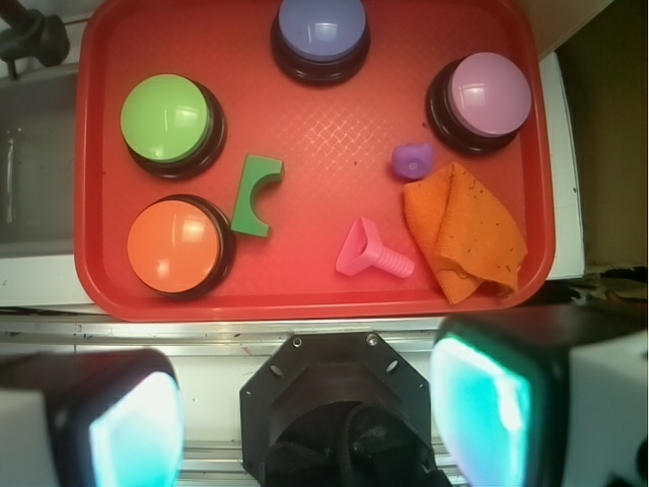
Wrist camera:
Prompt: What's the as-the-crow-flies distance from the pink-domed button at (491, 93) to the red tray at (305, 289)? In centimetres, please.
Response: 21.8

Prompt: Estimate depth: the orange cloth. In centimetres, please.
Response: 25.4

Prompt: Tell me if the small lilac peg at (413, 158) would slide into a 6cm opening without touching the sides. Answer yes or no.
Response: Yes.

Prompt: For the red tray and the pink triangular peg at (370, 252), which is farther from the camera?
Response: red tray

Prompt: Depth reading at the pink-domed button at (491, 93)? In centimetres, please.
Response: 25.6

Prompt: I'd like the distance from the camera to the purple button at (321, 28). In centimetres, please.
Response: 25.8

